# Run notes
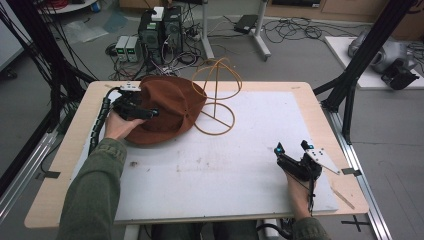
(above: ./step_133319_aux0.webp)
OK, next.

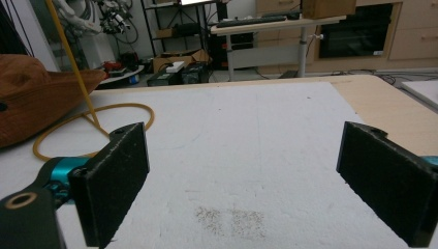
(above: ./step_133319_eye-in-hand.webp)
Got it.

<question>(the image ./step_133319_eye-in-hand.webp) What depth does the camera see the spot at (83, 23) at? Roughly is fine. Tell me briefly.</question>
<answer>The depth of the spot at (83, 23) is 2.4 m.</answer>
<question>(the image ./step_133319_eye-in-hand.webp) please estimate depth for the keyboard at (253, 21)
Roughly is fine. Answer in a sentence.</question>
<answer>The camera is separated from the keyboard at (253, 21) by 1.4 m.</answer>
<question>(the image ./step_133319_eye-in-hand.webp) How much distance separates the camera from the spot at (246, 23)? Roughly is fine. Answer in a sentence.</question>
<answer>The distance from the camera to the spot at (246, 23) is 1.4 m.</answer>
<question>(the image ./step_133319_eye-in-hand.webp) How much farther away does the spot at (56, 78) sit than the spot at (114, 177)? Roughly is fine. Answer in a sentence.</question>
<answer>Relative to the spot at (114, 177), the spot at (56, 78) is further back by 0.3 m.</answer>
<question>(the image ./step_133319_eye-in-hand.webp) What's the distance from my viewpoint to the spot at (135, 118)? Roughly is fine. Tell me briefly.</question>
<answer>The spot at (135, 118) is at a depth of 0.3 m.</answer>
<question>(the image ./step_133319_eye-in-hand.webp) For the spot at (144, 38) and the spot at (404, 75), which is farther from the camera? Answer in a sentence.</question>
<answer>Out of the spot at (144, 38) and the spot at (404, 75), the one further from the camera is the spot at (144, 38).</answer>
